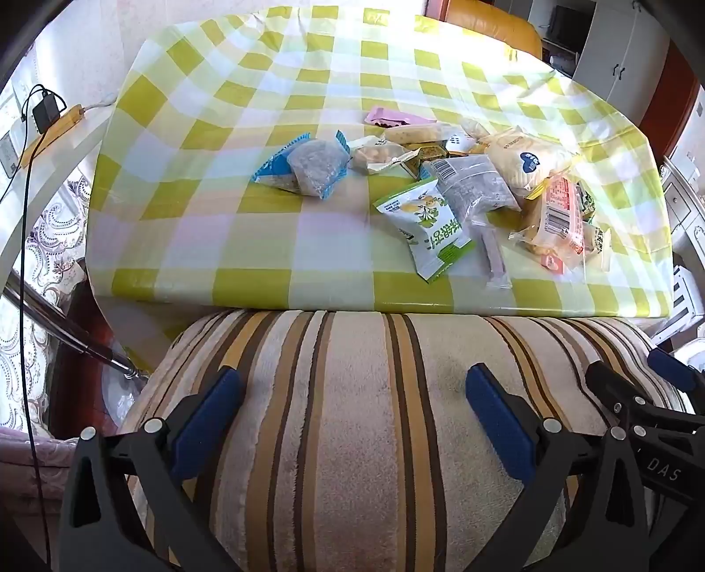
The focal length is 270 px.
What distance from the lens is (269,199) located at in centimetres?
22.0

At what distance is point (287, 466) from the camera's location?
0.08 m

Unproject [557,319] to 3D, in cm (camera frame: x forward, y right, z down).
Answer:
(17.1, 16.1, 2.1)

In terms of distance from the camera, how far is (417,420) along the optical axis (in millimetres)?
97

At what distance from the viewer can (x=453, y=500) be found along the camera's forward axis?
0.07m

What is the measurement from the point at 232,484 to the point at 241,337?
0.284 feet

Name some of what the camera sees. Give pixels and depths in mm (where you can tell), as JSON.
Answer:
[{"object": "clear grey packet", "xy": [474, 182]}, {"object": "plug", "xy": [49, 119]}, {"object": "blue-edged packet", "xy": [309, 167], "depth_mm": 193}, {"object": "green-checked tablecloth", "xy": [212, 185], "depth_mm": 229}, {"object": "pink packet", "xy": [392, 116], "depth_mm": 286}, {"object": "red-printed bread bag", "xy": [558, 211], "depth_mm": 178}]

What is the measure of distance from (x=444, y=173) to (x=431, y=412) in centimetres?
19.1

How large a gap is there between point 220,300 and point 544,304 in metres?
0.26

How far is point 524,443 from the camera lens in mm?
62

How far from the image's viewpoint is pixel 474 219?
226 millimetres

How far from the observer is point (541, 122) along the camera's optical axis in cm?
37.6

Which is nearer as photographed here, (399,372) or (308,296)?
(399,372)

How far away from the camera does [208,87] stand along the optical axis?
10.44 inches

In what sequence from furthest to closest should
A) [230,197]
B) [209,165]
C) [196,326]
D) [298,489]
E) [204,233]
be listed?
[209,165] → [230,197] → [204,233] → [196,326] → [298,489]

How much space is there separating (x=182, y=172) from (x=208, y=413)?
0.893ft

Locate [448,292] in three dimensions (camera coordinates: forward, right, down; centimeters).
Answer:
(18.8, 6.8, 0.0)

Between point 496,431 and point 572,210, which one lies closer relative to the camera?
point 496,431
